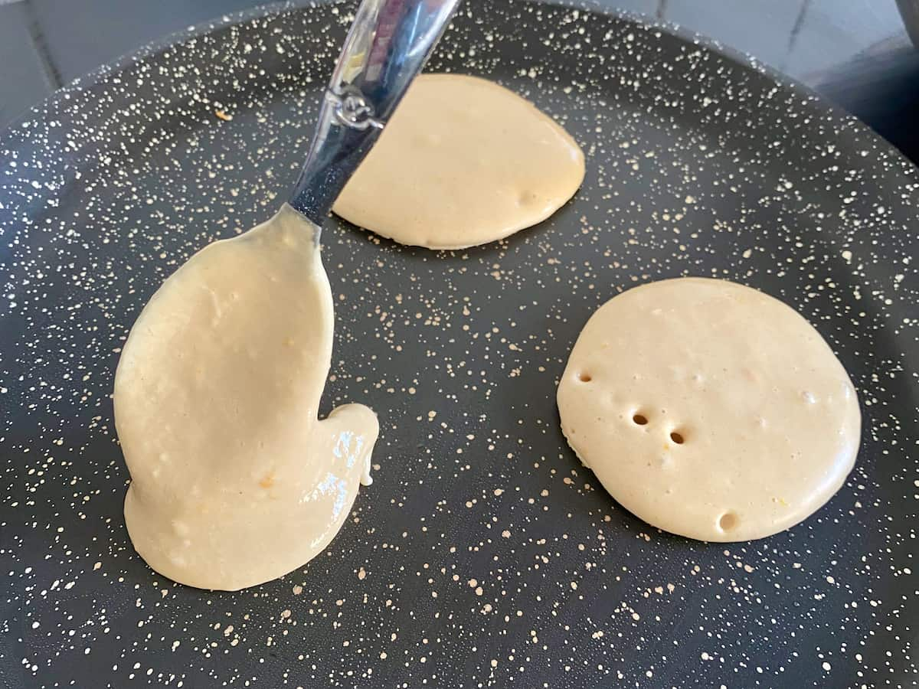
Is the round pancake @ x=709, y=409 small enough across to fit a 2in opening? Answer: no
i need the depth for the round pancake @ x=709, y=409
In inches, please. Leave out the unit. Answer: 11.7
